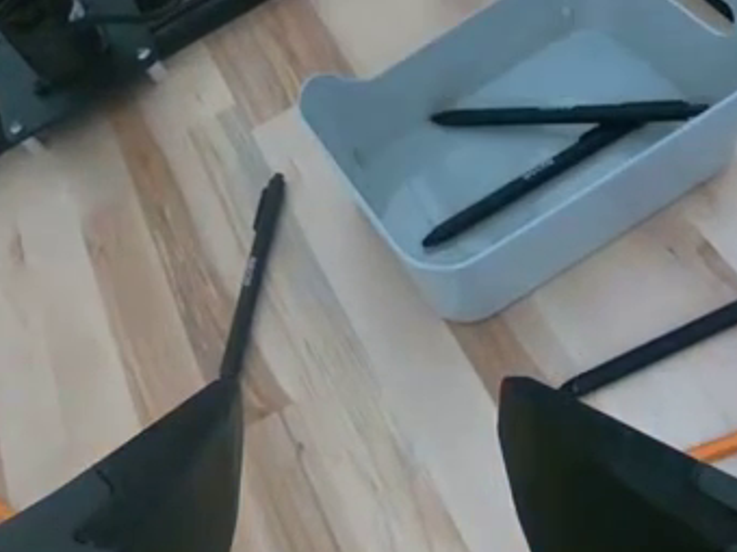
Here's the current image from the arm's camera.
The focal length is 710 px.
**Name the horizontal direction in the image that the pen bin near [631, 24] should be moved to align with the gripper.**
left

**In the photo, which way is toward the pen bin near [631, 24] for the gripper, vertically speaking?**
up

